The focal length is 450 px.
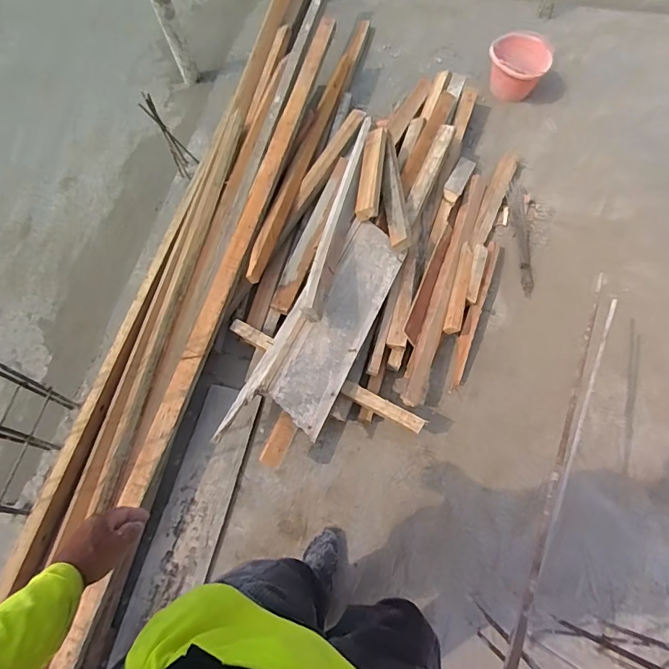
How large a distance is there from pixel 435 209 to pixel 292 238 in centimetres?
51.9

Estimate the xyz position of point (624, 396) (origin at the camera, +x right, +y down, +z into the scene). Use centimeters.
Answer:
(89.6, 19.3, 138.1)

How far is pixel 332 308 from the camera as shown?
1290 millimetres

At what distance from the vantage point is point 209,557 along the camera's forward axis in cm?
125.0

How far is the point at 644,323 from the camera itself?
4.907 feet

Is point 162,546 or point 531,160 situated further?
point 531,160

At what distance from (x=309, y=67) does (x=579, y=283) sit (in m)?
1.289

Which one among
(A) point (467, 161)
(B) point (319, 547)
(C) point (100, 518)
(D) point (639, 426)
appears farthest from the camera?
(A) point (467, 161)

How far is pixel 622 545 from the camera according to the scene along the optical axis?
1.228 m

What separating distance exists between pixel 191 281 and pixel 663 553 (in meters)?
1.580

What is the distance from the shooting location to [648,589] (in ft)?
3.842

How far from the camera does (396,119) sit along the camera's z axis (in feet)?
5.940

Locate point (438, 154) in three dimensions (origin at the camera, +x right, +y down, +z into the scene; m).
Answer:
(0.374, -0.647, 1.603)

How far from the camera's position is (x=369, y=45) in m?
2.139

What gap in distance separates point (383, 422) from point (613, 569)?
72.1 centimetres

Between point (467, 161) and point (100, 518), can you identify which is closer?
point (100, 518)

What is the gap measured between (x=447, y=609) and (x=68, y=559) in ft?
3.206

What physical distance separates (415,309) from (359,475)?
531mm

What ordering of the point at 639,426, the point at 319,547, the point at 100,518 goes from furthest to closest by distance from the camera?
the point at 639,426, the point at 319,547, the point at 100,518

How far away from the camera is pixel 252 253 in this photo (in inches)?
57.71

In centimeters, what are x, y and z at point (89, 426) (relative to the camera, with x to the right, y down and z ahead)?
(-72.6, 27.3, 132.3)

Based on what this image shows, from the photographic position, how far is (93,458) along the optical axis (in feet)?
4.243

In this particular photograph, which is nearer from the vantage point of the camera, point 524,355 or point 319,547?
point 319,547
